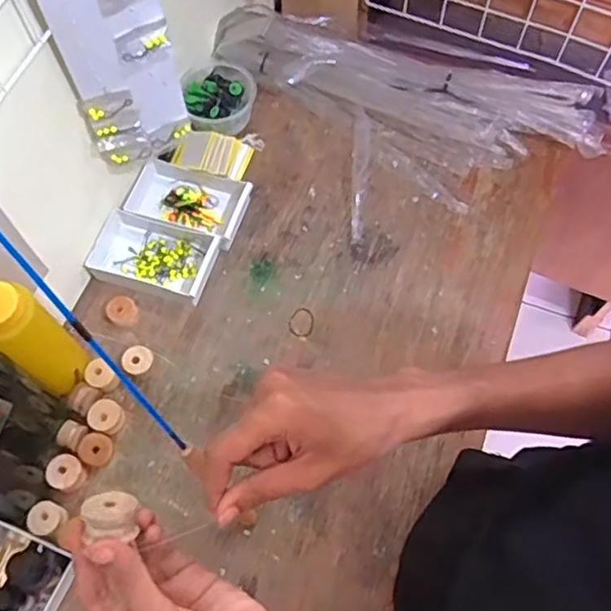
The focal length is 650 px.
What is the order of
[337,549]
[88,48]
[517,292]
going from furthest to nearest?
[517,292], [337,549], [88,48]

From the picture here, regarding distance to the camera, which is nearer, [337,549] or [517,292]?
[337,549]

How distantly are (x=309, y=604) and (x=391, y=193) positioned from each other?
0.487m

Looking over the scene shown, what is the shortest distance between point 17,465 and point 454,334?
483 millimetres

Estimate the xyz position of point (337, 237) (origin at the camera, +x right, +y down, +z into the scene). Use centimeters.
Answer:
(3.9, -8.5, 80.8)

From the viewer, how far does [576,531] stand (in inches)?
14.64

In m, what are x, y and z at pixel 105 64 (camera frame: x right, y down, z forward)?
(-0.187, -0.226, 0.616)

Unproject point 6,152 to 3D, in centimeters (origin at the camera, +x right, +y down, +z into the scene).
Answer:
(-29.9, -15.3, 66.2)

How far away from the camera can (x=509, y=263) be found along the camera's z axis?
79.6 centimetres

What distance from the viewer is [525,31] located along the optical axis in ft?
2.941

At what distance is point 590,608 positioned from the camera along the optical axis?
1.060 ft

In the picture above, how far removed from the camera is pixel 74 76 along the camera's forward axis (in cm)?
61.8

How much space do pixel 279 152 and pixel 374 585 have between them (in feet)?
1.769

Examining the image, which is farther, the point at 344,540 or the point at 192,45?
the point at 192,45

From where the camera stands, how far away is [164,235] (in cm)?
81.2

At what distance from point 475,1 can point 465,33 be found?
0.176 feet

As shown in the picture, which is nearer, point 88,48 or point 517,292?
point 88,48

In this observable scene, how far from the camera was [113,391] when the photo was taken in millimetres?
718

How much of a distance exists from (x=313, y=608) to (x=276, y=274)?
0.372 meters

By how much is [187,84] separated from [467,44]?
41.7 cm

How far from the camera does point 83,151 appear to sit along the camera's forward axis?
0.714 m

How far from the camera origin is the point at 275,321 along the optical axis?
76.7 centimetres

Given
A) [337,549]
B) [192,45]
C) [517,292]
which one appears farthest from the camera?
[192,45]
